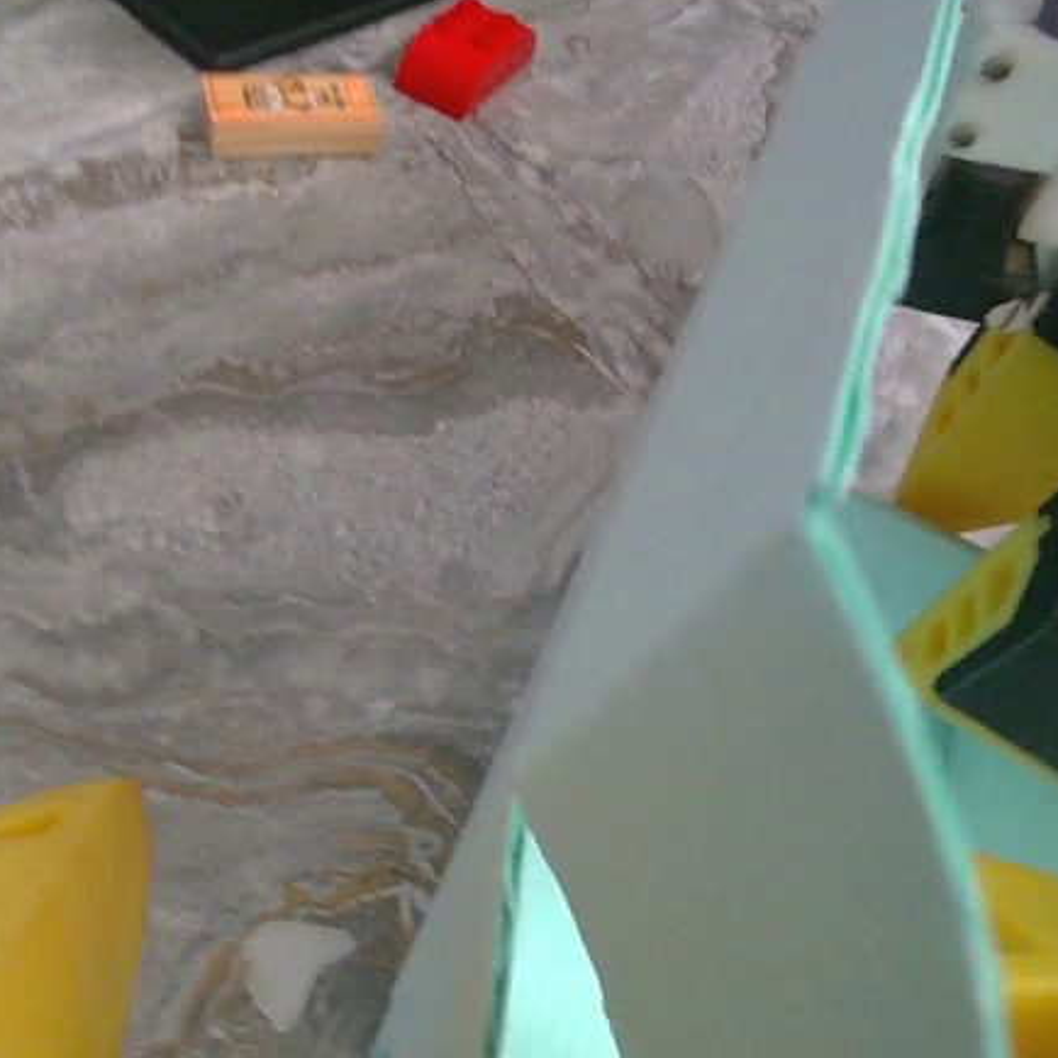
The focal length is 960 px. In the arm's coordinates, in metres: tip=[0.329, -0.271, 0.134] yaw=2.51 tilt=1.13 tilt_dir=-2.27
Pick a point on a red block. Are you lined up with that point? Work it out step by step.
Red block: at (459, 59)
Spot straight below the gripper: (316, 1029)
Offset right in the image ≈ 0.034 m
Offset up in the image ≈ 0.317 m
Image right, in the arm's axes = (cos(yaw), sin(yaw)) = (cos(2.51), sin(2.51)) = (-0.807, 0.590)
Image up, in the arm's axes = (-sin(yaw), cos(yaw)) = (-0.590, -0.807)
Move = offset right × image right + offset up × image up = 0.034 × (-0.807, 0.590) + 0.317 × (-0.590, -0.807) = (-0.214, -0.236) m
Goal = tip + move = (0.329, -0.271) + (-0.214, -0.236) = (0.115, -0.507) m
Length of the move = √((-0.214)² + (-0.236)²) = 0.319 m
Lined up (within 0.02 m)? 0.319 ≥ 0.02, so no
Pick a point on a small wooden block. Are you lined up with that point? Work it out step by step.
Small wooden block: at (259, 113)
Spot straight below the gripper: (316, 1029)
Offset right in the image ≈ -0.037 m
Offset up in the image ≈ 0.269 m
Image right, in the arm's axes = (cos(yaw), sin(yaw)) = (cos(2.51), sin(2.51)) = (-0.807, 0.590)
Image up, in the arm's axes = (-sin(yaw), cos(yaw)) = (-0.590, -0.807)
Move = offset right × image right + offset up × image up = -0.037 × (-0.807, 0.590) + 0.269 × (-0.590, -0.807) = (-0.129, -0.239) m
Goal = tip + move = (0.329, -0.271) + (-0.129, -0.239) = (0.200, -0.510) m
Length of the move = √((-0.129)² + (-0.239)²) = 0.272 m
Lined up (within 0.02 m)? 0.272 ≥ 0.02, so no
